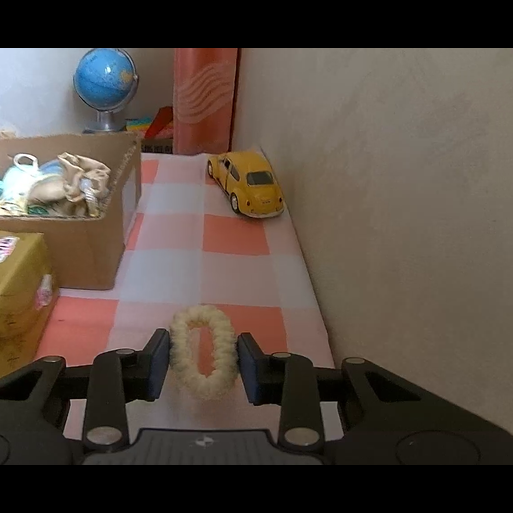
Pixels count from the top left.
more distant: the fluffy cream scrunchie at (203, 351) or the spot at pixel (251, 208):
the spot at pixel (251, 208)
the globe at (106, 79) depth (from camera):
32 inches
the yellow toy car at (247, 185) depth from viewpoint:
12 inches
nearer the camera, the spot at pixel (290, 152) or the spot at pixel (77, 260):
the spot at pixel (77, 260)
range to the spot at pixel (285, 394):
3 inches
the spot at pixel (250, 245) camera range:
11 inches
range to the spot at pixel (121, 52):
32 inches
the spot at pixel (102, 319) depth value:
8 inches
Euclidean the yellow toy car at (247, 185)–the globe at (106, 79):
31 inches
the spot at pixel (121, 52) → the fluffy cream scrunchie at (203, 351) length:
39 inches
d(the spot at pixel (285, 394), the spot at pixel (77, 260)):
7 inches
